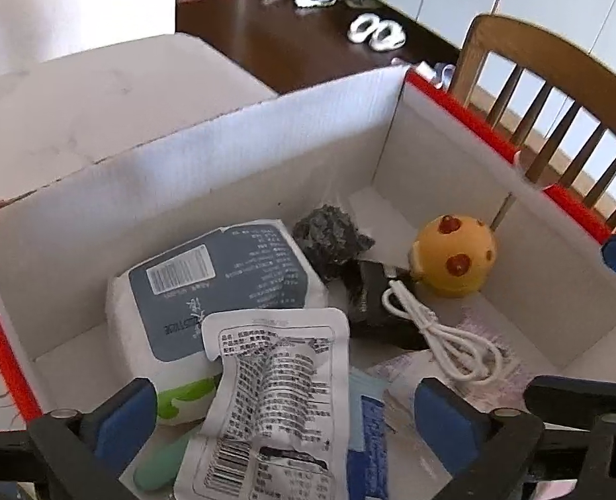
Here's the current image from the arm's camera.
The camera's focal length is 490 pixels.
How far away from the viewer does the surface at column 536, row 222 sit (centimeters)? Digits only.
26.6

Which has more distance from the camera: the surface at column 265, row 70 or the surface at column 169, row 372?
surface at column 265, row 70

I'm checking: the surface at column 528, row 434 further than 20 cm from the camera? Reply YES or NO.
NO

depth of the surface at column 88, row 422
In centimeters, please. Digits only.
10.0

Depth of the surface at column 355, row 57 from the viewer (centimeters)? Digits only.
201.5

